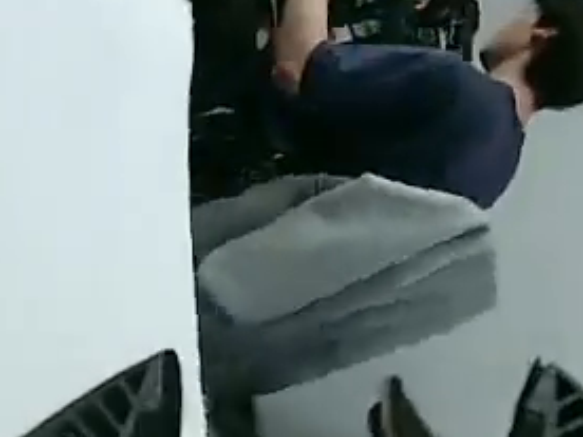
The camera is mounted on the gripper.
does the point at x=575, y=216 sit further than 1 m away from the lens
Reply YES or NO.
YES
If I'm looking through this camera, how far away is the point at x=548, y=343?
1.94 m
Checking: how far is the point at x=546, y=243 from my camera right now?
2.05 m
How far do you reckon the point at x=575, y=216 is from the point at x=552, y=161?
0.15 m
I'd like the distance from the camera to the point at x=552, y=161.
2.15 m
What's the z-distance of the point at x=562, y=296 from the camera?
1.99 m
